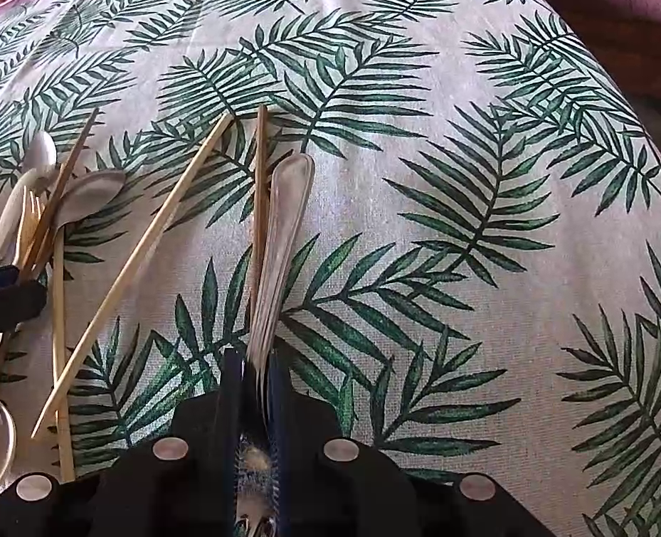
**Question:** In terms of depth, which comes first from the camera: pixel (284, 353) or the tablecloth at pixel (471, 175)? Tell me briefly.
**Answer:** pixel (284, 353)

**Question:** For my depth test, please say which of pixel (107, 501) and pixel (264, 144) is the farther object. Answer in a sentence.
**Answer:** I think pixel (264, 144).

**Question:** Which is closer to where the photo was taken from, pixel (516, 163) or pixel (293, 439)? Answer in a sentence.
**Answer:** The nearer one is pixel (293, 439).

